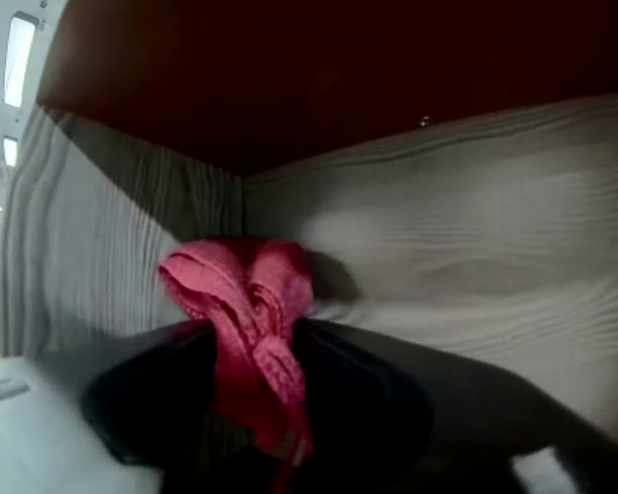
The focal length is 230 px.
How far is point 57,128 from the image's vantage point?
0.159 feet

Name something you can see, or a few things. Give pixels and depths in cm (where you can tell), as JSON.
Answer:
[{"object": "side wall", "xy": [121, 226], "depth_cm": 8.0}, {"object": "red cloth", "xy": [247, 305], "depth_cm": 8.6}, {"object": "back panel", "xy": [486, 226]}]

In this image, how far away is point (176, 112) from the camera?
7.2 cm

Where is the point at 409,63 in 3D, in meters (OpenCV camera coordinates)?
(0.038, -0.060, 0.063)

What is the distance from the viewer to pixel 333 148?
0.417ft

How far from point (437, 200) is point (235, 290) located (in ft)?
0.329

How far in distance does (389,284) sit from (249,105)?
4.13 inches

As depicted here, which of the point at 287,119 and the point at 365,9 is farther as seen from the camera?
the point at 287,119

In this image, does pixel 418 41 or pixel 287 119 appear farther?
pixel 287 119

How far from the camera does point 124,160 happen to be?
7.8cm

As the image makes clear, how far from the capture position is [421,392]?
49 millimetres

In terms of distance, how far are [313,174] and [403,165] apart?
51 mm

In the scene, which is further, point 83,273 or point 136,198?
point 136,198

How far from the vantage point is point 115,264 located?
7.7 centimetres

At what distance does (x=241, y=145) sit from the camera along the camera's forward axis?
111 millimetres

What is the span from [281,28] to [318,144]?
7.5cm

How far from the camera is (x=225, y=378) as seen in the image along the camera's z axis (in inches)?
3.54

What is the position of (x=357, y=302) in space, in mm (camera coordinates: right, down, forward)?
(26, 29, 124)
